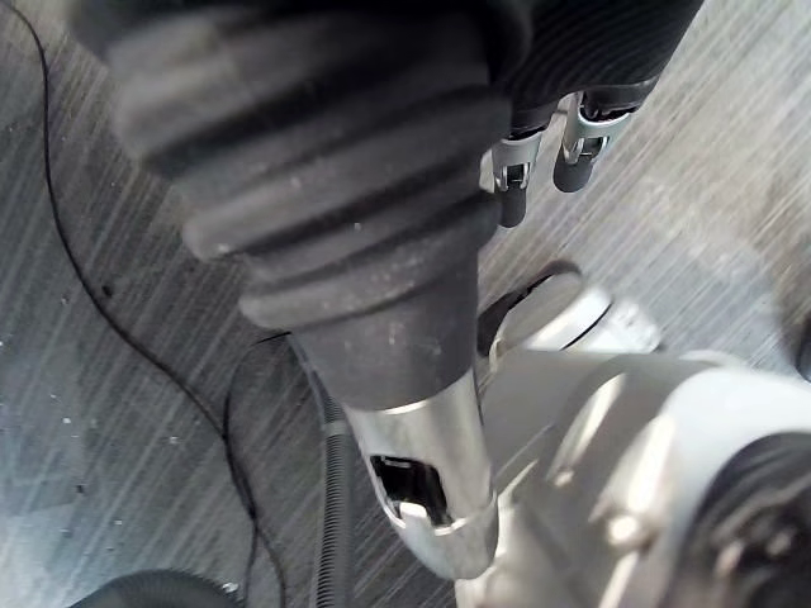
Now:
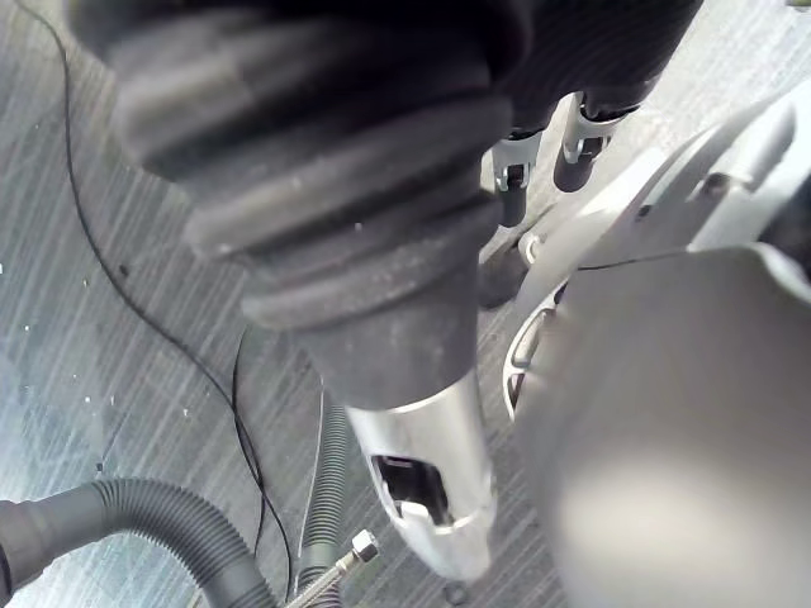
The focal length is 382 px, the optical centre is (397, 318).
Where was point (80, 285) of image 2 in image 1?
[58, 302]
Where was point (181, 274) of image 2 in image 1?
[171, 298]
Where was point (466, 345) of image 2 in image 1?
on the gripper
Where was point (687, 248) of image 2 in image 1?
moved
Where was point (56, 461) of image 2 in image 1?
[33, 481]
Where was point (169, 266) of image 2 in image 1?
[157, 289]
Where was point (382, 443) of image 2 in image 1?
on the gripper
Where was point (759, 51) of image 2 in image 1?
[771, 120]
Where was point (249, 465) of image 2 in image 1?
[240, 494]
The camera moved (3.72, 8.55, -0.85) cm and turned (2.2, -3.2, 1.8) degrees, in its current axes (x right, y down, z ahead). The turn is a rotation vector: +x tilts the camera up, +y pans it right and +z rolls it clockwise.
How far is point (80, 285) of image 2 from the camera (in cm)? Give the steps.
In image 1: (58, 302)
Lens distortion: small
Corrected for the turn = (58, 302) rotated by (-2.2, 3.2, -1.8) degrees = (94, 327)
Disparity in y = 327 - 285 = 42 px
Pixels from centre = 327 - 318 = 9 px
Depth = (focal length * move down - pixels from centre * move ahead) / disparity = (382 * 8.55 - 9 * (-0.85)) / 42 = (3266.1 - (-7.65)) / 42 = 3273.75 / 42 = 77.9 cm
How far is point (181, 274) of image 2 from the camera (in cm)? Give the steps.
In image 1: (171, 298)
Lens distortion: small
Corrected for the turn = (171, 298) rotated by (-2.2, 3.2, -1.8) degrees = (199, 320)
Disparity in y = 320 - 274 = 46 px
Pixels from centre = 320 - 318 = 2 px
Depth = (focal length * move down - pixels from centre * move ahead) / disparity = (382 * 8.55 - 2 * (-0.85)) / 46 = (3266.1 - (-1.7)) / 46 = 3267.8 / 46 = 71.0 cm
